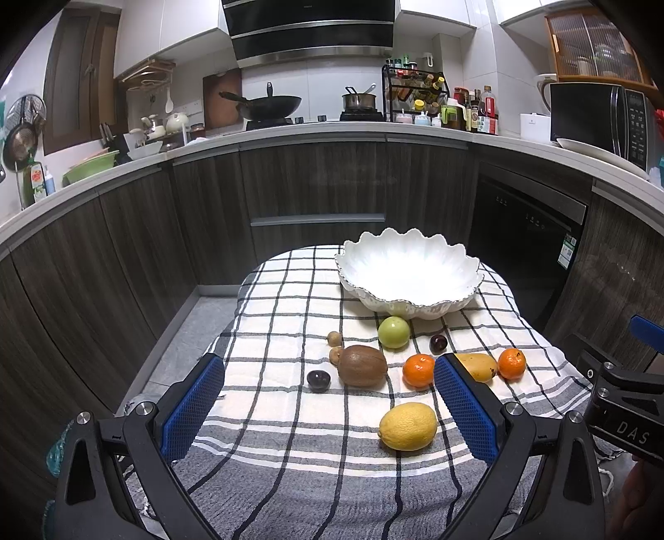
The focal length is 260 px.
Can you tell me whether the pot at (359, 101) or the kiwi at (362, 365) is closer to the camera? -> The kiwi.
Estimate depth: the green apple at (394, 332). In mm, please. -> 353 mm.
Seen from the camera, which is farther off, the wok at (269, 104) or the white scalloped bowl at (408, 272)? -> The wok.
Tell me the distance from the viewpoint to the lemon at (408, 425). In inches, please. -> 8.3 in.
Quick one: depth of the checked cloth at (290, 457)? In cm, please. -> 23.0 cm.
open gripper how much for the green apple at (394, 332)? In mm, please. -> 48 mm.
